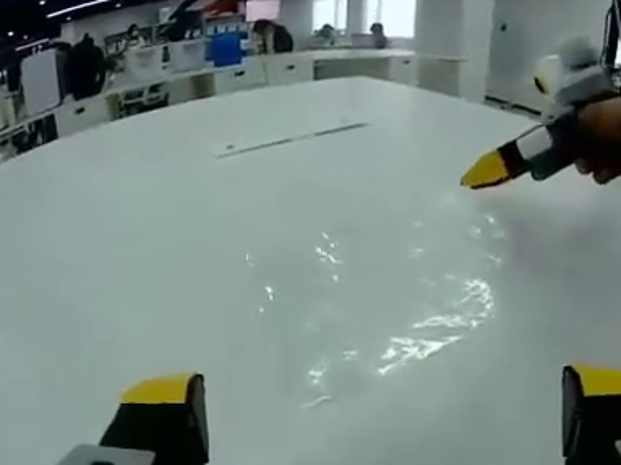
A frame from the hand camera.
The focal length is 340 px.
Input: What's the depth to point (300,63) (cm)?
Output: 265.3 cm.
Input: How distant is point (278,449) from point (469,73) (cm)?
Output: Roughly 444.8 cm in a straight line.
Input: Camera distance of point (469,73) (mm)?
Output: About 3584 mm.
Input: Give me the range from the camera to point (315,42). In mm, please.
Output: Depth: 5244 mm.
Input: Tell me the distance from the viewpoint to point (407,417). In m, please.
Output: Around 0.172 m.
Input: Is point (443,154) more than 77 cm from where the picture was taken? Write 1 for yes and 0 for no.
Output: 0
